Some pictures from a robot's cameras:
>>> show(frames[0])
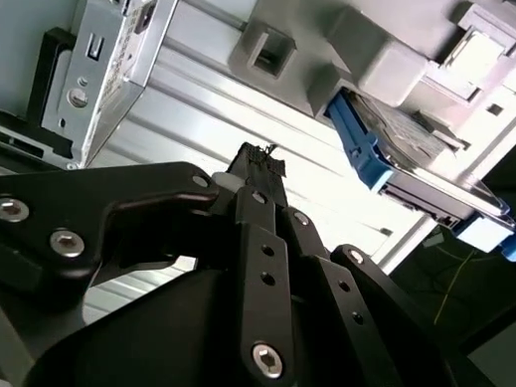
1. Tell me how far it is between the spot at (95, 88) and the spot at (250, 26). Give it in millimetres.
181 mm
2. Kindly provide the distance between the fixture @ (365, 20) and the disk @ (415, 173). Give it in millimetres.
109 mm
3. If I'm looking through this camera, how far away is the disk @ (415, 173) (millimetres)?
228 mm
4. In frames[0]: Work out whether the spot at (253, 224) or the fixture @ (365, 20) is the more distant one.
The fixture @ (365, 20)
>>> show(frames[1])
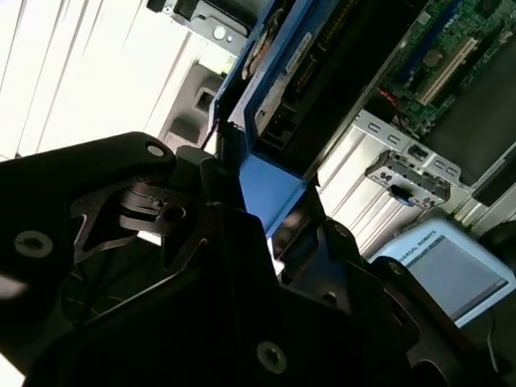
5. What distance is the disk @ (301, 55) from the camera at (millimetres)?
128 mm
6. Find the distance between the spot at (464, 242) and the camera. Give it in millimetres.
594 mm
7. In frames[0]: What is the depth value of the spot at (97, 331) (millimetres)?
62 mm
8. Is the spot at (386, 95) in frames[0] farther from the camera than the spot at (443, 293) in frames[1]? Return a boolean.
False
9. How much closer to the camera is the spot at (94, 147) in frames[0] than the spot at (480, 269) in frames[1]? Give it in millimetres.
387 mm
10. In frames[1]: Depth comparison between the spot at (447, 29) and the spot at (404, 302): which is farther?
The spot at (447, 29)
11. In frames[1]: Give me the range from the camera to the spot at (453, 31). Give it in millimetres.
457 mm
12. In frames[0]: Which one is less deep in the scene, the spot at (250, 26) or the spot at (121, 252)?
The spot at (121, 252)
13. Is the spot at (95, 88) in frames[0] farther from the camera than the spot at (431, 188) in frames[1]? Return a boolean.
False
